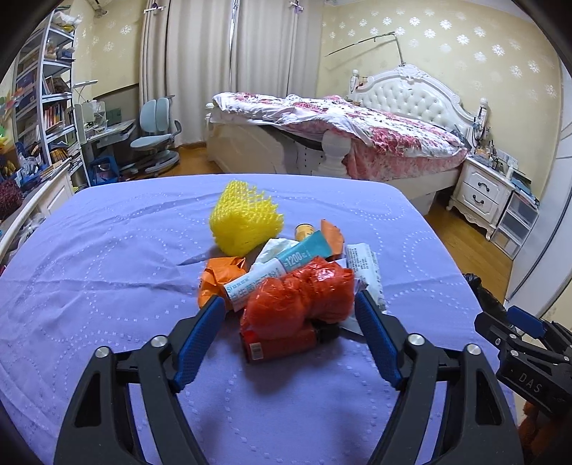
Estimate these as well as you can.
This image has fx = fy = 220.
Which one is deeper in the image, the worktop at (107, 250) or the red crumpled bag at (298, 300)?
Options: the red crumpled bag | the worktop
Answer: the worktop
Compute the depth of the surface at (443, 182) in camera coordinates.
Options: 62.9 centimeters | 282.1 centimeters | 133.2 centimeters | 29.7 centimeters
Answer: 133.2 centimeters
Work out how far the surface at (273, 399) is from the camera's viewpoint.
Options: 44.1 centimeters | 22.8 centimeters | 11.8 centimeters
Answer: 11.8 centimeters
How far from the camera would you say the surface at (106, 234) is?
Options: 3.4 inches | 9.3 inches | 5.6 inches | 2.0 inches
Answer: 9.3 inches
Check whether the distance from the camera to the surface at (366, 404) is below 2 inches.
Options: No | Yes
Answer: No
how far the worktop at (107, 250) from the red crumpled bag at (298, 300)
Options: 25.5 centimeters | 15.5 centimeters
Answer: 25.5 centimeters
